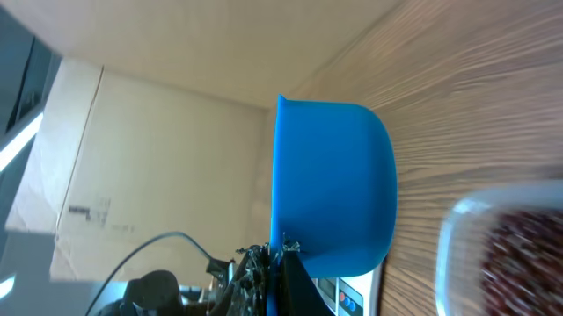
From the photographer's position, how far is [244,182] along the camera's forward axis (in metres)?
1.185

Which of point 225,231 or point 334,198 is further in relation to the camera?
point 225,231

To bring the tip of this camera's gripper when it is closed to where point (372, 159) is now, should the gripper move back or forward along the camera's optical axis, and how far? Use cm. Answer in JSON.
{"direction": "forward", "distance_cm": 1.9}

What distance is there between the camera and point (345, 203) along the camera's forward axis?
0.107 meters

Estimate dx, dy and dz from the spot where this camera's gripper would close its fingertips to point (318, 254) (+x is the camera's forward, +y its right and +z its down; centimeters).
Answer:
(0.9, 1.4, 0.1)

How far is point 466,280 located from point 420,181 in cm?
14.7

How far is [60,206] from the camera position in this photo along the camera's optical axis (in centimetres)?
97.9

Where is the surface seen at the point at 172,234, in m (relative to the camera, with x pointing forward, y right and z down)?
(1.093, -0.409, 0.301)

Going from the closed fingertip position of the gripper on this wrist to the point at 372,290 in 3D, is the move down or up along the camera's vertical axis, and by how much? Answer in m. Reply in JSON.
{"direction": "down", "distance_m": 0.130}

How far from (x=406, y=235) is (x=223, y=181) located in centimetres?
90.4

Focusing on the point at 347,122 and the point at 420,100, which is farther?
the point at 420,100

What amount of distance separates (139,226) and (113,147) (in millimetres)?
307

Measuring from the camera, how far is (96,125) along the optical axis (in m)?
1.011

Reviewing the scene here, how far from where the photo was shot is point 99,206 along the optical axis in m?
1.015

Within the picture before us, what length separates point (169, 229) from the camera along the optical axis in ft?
3.578

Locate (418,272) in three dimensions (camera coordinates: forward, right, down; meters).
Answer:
(0.305, 0.150, 0.125)

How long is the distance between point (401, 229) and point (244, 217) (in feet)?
2.985

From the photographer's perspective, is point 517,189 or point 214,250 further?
point 214,250

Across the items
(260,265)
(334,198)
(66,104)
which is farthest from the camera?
(66,104)

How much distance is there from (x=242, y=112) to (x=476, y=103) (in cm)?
96.6

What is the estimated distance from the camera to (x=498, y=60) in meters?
0.263

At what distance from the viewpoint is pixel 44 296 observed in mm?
1496

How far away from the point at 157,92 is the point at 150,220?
0.484 m

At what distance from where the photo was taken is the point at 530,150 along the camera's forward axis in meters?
0.223

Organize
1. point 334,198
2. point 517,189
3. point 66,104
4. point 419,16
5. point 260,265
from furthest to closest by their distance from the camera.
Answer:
point 66,104 → point 419,16 → point 517,189 → point 334,198 → point 260,265

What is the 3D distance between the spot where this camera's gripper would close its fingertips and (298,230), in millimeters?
13

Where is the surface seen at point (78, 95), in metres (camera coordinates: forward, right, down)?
(0.997, -0.707, -0.217)
